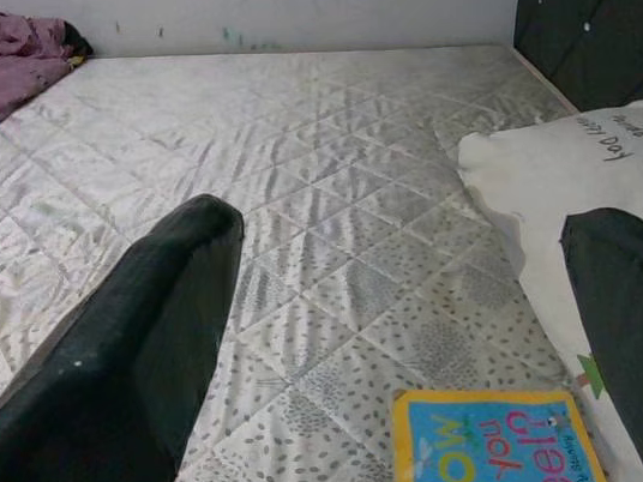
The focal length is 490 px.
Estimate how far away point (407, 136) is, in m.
0.99
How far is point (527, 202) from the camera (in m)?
0.62
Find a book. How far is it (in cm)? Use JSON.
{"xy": [497, 443], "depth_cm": 46.5}
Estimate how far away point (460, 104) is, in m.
1.10
